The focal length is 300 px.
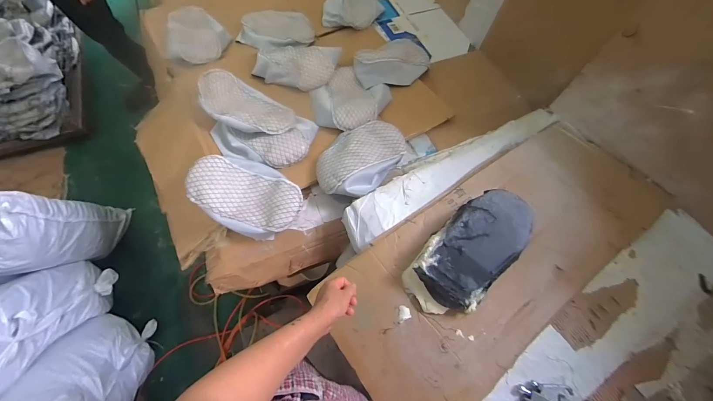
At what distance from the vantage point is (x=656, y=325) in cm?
67.4

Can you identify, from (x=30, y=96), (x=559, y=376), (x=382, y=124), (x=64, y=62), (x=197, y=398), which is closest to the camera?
(x=197, y=398)

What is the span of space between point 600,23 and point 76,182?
2.396 metres

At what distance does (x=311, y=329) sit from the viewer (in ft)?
1.568

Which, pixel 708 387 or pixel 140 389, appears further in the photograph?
pixel 140 389

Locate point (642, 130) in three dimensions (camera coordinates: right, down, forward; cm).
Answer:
(74.8, -18.4, 79.8)

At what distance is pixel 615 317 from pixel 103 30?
2.277 metres

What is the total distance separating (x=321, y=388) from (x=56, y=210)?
128.7 centimetres

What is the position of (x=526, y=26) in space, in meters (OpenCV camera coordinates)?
(0.556, -0.569, 0.995)

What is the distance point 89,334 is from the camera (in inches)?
44.22

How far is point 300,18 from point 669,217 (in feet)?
4.474

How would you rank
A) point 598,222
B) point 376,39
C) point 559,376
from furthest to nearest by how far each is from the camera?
point 376,39 > point 598,222 > point 559,376

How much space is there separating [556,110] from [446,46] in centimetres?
54.0

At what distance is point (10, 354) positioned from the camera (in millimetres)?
919

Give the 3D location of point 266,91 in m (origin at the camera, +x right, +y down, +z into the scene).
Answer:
(-0.321, -0.386, 1.082)

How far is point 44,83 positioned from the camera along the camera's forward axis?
5.155ft

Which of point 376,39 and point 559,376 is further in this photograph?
point 376,39

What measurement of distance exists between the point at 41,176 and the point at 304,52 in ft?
5.667

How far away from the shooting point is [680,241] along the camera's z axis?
74.0cm

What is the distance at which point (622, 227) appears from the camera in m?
0.752

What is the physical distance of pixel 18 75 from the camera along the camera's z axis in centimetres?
143.7

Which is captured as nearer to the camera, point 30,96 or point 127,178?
point 30,96

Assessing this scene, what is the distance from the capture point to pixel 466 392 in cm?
58.7
